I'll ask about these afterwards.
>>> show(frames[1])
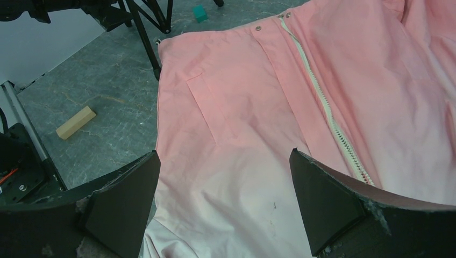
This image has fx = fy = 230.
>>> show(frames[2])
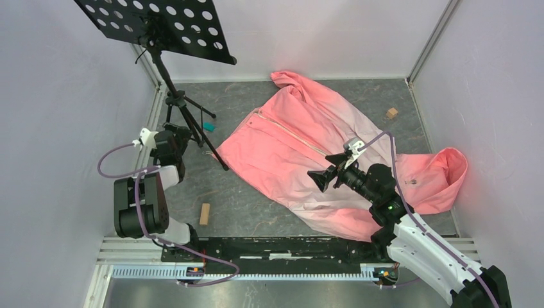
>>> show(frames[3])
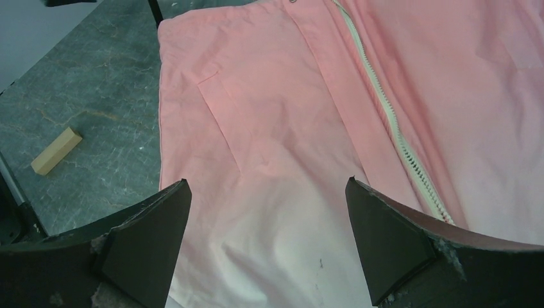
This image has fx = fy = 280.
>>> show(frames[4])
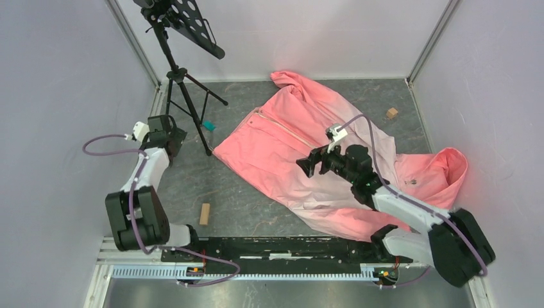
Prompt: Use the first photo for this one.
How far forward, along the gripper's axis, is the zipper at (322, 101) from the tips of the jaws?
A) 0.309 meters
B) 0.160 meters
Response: B

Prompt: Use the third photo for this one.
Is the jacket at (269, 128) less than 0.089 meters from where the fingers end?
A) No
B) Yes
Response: A

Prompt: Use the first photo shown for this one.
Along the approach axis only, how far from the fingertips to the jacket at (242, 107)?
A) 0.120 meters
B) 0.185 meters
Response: B

